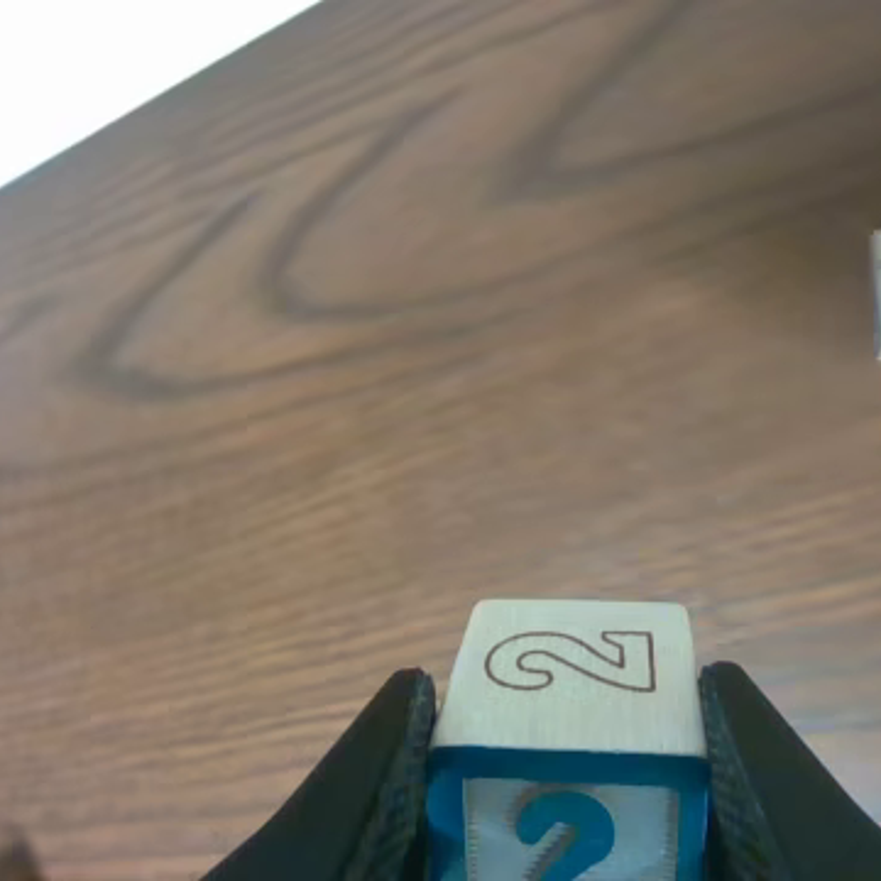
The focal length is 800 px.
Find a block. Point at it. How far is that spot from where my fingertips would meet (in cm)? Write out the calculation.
Where the fingertips would meet: pixel (551, 729), depth ≈ 9.5 cm
Block: pixel (568, 747), depth ≈ 7.7 cm
Forward = object depth - fingertip depth = 7.7 - 9.5 = -1.8 cm
Right of the fingertips ≈ 0.2 cm
Down from the fingertips ≈ -0.5 cm
Distance = sqrt(forward^2 + right^2 + down^2) = sqrt((-1.8)^2 + 0.2^2 + (-0.5)^2) = 1.9 cm
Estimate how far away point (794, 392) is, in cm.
23.7
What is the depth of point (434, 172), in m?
0.284
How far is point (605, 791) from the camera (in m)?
0.078
